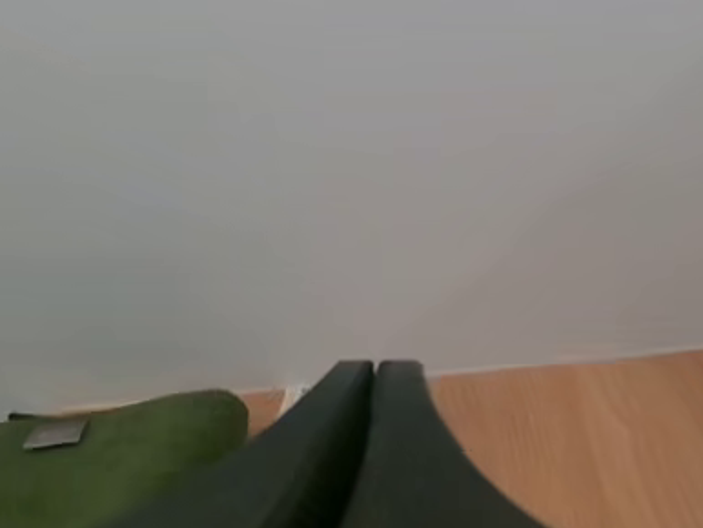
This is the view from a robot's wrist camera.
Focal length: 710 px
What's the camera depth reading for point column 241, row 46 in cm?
44.7 cm
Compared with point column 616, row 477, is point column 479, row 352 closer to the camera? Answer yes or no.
No
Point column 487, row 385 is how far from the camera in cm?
48.7 cm
